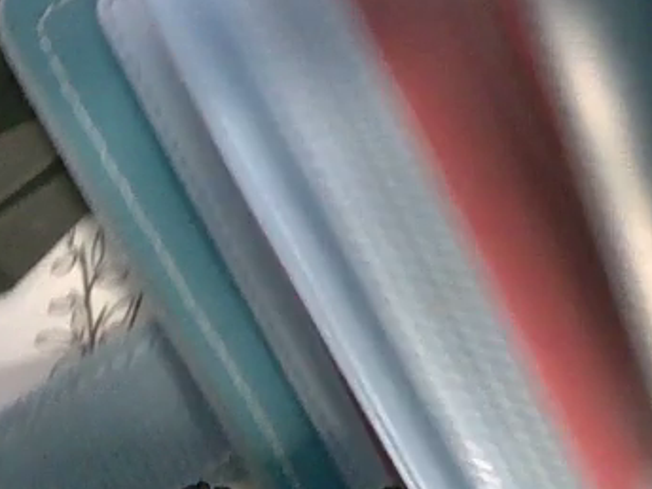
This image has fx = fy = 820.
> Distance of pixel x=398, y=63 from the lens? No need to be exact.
8cm.
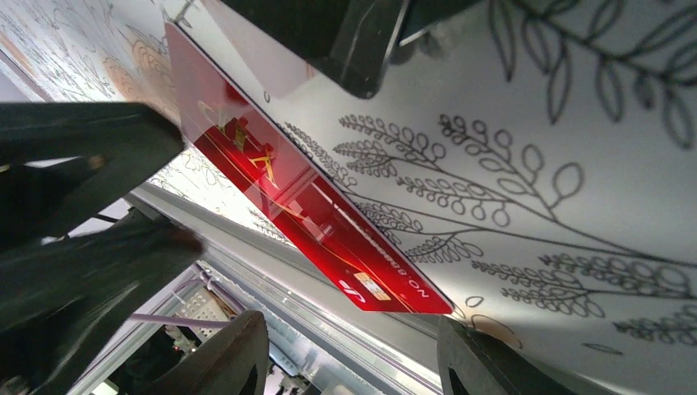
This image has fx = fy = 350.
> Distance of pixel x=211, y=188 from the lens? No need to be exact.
15cm.
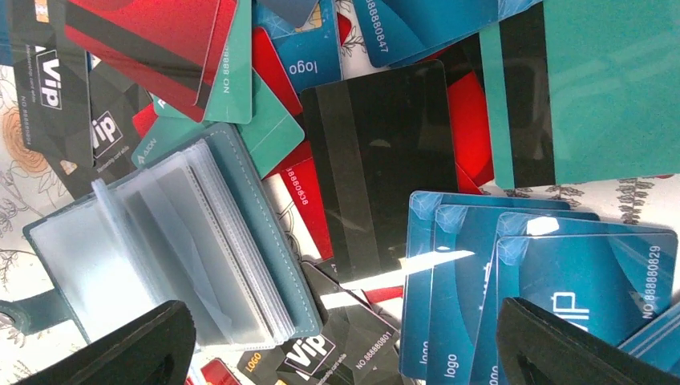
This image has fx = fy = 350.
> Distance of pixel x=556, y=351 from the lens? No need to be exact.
7cm.
